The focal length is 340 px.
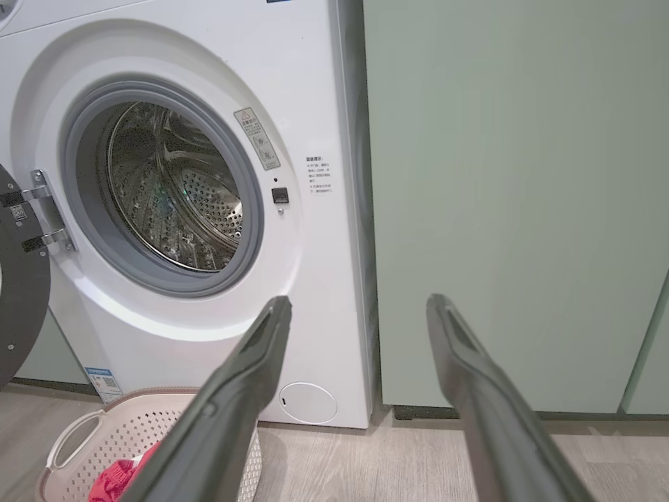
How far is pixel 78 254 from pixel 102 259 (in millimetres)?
51

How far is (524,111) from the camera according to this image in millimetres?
408

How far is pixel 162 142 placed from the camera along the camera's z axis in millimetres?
895

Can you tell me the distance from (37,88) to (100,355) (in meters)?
0.496

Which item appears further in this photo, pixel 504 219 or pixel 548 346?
pixel 548 346

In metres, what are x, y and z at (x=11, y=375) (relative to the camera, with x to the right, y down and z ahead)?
(-0.506, 0.194, 0.530)

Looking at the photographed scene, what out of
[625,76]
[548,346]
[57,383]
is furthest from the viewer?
[57,383]

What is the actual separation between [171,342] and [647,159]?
79.4 cm

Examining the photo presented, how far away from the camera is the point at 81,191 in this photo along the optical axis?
58.8 centimetres

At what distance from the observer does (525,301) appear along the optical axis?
1.626 ft

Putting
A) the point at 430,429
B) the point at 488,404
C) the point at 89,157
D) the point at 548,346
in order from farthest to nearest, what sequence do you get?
the point at 430,429, the point at 89,157, the point at 548,346, the point at 488,404

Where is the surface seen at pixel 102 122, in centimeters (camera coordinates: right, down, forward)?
(-35.6, -19.7, 55.4)

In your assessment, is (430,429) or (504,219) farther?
(430,429)

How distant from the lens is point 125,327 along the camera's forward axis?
65.6 centimetres

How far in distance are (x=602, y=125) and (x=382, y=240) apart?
0.307 m

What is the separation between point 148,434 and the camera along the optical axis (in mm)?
653

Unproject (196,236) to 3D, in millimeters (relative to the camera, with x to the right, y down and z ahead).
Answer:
(-308, -32, 788)

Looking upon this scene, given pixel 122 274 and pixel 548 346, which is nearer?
pixel 548 346

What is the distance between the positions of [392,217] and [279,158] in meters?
0.178

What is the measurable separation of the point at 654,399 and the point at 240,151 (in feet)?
2.589

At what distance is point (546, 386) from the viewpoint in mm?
546

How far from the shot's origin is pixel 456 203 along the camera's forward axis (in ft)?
1.518

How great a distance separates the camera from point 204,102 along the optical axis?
49.1 centimetres
